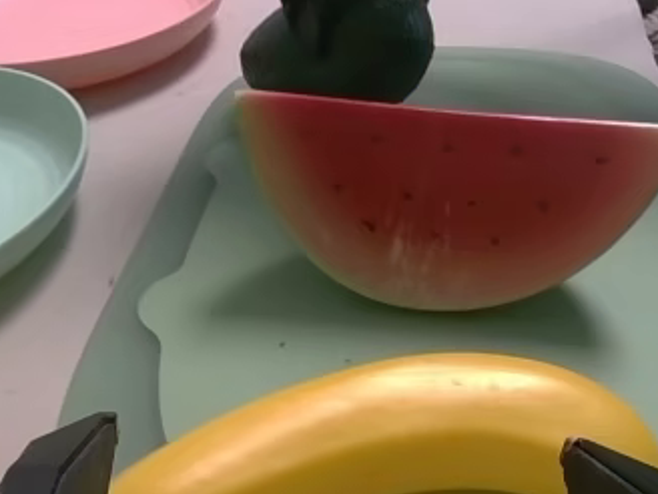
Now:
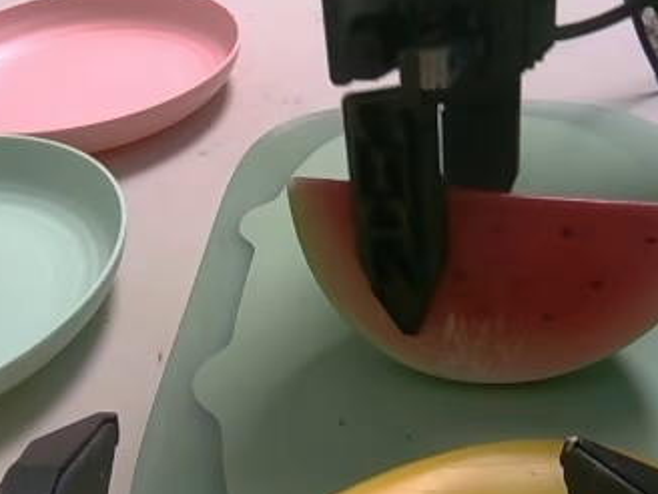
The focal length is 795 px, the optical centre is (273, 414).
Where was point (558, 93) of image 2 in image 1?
[543, 43]
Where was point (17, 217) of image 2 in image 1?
out of view
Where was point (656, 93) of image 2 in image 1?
[644, 45]
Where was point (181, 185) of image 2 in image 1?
[153, 122]
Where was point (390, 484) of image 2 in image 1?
[308, 389]
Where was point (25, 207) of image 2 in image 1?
out of view
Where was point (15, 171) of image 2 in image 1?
out of view
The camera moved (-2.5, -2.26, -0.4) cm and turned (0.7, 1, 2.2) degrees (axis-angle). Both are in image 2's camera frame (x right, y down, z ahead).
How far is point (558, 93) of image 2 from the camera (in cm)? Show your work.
Same point in image 1: (543, 43)
Lens distortion: small
With the camera's turn undone = (543, 43) rotated by (-0.7, -1, -2.2) degrees = (512, 47)
Shift in x = 512 - 558 = -46 px
Pixels from centre = 512 - 273 = 239 px
Depth = (focal length · move right - pixels from centre · move ahead) / shift = (795 · (-2.5) - 239 · (-0.4)) / (-46) = (-1987.5 - (-95.6)) / (-46) = -1891.9 / (-46) = 41.1 cm
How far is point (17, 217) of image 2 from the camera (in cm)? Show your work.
Same point in image 1: out of view, so can't triangulate
Estimated depth ≈ 37.0 cm
